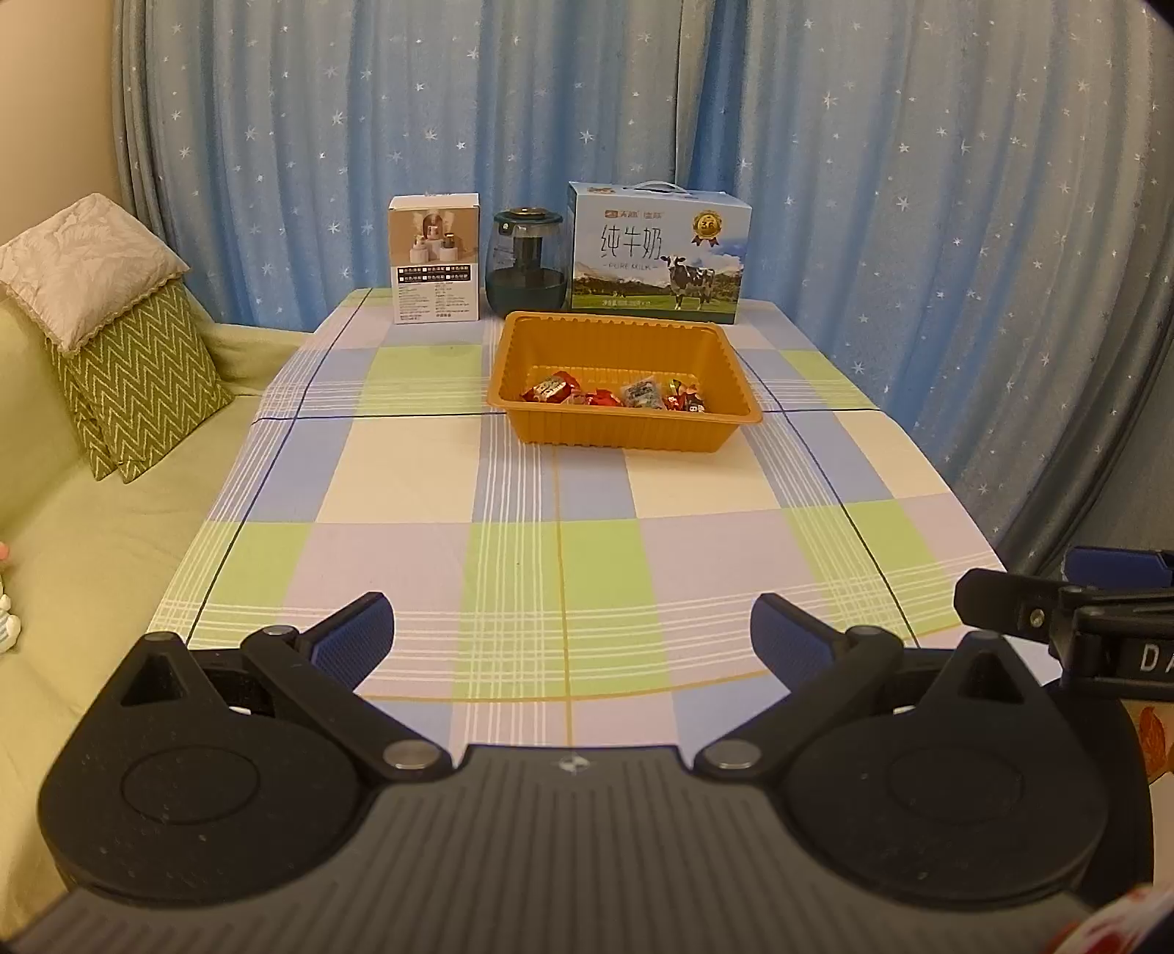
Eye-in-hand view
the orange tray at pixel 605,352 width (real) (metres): 0.271
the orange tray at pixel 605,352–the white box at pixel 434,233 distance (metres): 0.312
